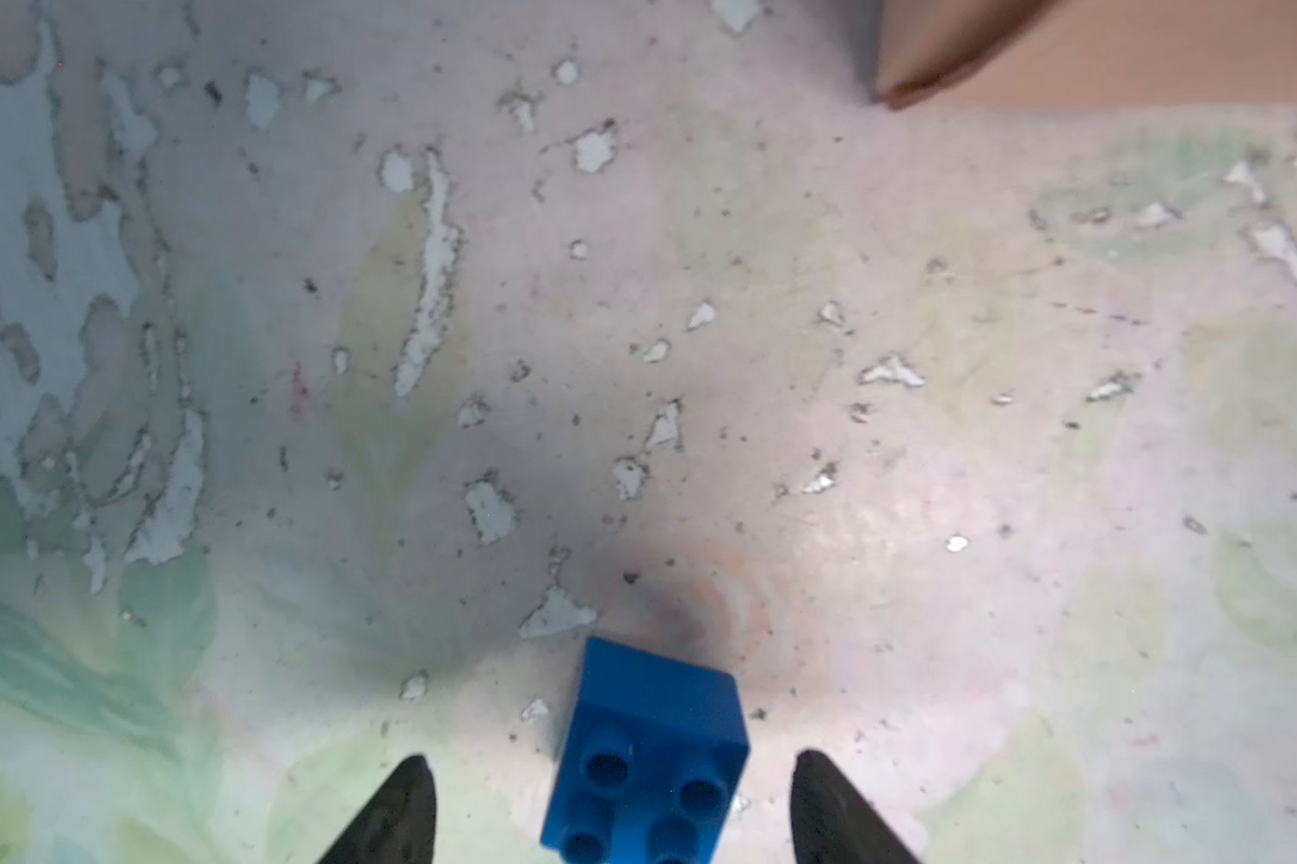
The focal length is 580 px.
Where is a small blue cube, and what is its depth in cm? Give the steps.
Pixel: (657, 749)
Endpoints: (565, 748), (733, 794)
Apparent span = sqrt((733 - 565)^2 + (794 - 748)^2) = 174 px
Actual span ≈ 3.0 cm
Distance from the camera = focal length * actual span / apparent span = 580 * 3.0 / 174 = 10.0 cm
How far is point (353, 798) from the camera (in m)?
0.133
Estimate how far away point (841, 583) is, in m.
0.113
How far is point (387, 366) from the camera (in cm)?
10.9
